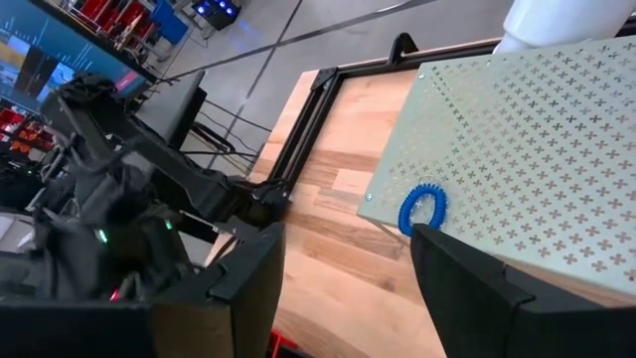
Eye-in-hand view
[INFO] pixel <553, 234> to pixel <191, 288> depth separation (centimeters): 18
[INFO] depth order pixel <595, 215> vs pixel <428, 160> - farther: pixel <428, 160>
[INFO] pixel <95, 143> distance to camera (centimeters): 39
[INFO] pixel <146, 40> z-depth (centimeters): 528
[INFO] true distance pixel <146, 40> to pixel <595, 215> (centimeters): 634
